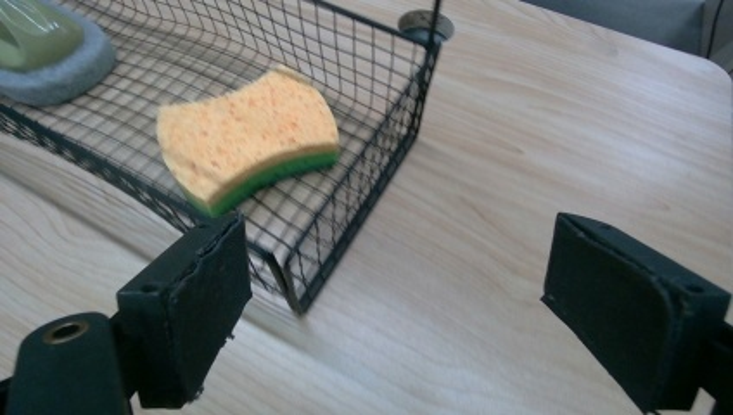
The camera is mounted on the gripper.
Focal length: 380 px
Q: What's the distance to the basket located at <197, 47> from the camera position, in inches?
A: 11.7
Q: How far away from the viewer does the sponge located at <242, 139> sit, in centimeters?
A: 21.6
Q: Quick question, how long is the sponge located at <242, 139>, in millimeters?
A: 97
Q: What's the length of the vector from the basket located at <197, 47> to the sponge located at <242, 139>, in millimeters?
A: 135
